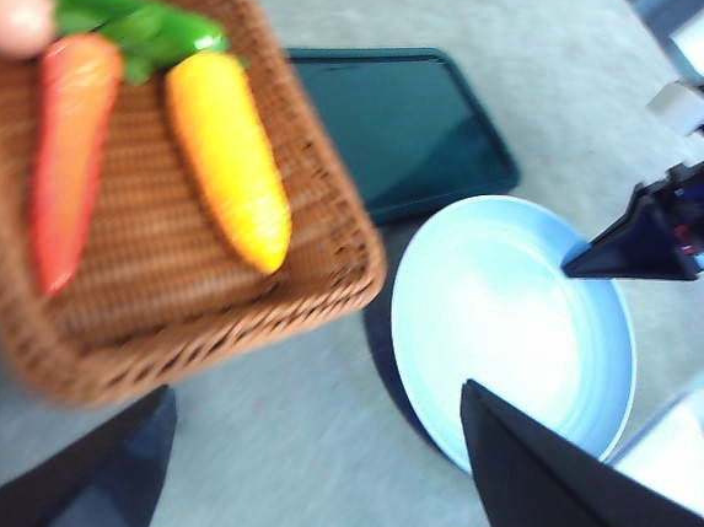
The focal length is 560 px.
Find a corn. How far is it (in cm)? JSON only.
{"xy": [230, 160], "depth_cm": 32.0}
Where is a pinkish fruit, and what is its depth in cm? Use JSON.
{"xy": [1, 10], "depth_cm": 29.6}
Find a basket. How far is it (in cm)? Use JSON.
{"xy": [336, 231], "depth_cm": 33.2}
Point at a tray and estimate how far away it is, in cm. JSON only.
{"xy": [403, 121], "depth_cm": 49.6}
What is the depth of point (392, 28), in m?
0.564
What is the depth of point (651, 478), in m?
0.441
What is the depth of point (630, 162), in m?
0.679
